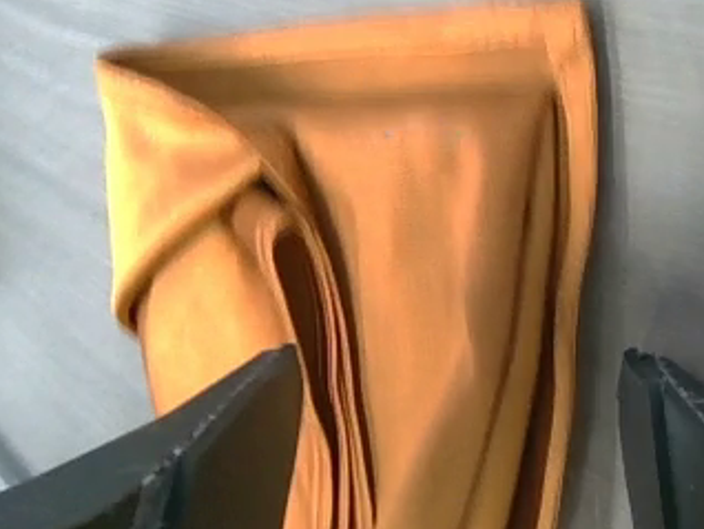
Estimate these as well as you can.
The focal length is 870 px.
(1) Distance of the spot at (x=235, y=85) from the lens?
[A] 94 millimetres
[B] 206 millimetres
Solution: B
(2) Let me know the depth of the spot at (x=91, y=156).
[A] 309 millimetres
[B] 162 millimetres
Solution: A
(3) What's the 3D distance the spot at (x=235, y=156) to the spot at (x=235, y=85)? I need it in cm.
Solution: 2.0 centimetres.
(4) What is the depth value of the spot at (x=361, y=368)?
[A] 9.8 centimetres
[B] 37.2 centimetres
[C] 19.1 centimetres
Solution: C
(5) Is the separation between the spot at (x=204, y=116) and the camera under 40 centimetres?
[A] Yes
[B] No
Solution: A
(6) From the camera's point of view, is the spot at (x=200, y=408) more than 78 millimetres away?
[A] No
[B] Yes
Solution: B
